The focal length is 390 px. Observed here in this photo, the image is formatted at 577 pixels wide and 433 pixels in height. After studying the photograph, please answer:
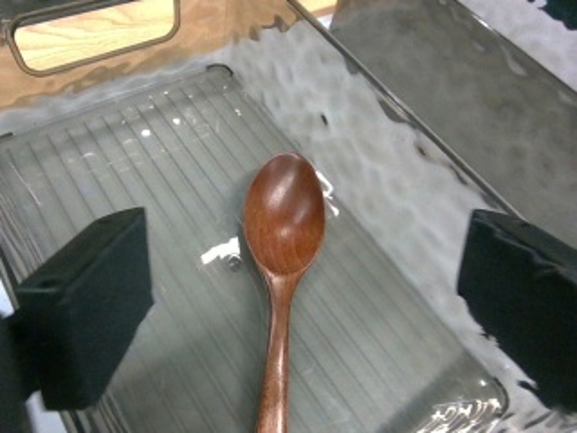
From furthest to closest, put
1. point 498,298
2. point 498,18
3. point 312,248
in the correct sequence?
point 498,18 → point 312,248 → point 498,298

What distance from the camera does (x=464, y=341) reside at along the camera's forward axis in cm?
19.8

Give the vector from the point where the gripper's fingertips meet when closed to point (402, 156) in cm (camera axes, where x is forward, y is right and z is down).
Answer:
(6.4, 4.7, -3.5)

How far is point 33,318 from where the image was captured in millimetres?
62

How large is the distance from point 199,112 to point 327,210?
0.323 feet

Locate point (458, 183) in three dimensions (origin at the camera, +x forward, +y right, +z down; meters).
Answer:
(0.161, 0.068, -0.013)

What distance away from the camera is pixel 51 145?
0.675 ft

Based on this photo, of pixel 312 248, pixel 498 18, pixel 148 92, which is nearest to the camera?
pixel 312 248

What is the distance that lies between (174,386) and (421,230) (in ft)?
0.435

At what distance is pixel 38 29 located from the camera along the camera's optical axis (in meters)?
0.174

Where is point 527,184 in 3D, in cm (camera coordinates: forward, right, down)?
(23.1, 13.7, -1.8)

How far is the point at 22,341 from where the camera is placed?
0.063 m

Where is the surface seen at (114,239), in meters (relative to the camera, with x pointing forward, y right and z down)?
(0.079, -0.036, 0.005)

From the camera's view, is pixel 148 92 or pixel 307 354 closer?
pixel 307 354

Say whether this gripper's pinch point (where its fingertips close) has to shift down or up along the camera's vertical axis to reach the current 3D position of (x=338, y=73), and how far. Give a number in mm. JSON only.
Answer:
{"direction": "up", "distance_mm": 75}

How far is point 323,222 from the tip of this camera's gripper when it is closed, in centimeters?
8.3

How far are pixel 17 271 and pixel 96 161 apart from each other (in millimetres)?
114

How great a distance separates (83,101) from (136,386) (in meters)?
0.158

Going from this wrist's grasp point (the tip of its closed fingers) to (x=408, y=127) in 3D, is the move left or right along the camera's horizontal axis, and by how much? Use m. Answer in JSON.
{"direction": "right", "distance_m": 0.047}

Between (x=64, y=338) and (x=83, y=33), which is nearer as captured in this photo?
(x=64, y=338)

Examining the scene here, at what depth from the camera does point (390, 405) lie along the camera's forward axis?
0.581ft

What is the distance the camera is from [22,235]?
6.32 inches

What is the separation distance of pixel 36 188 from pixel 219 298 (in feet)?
0.360

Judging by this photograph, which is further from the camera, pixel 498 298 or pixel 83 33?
pixel 83 33

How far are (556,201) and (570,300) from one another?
184mm

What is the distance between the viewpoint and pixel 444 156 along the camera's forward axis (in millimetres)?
161

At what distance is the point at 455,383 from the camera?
189 mm
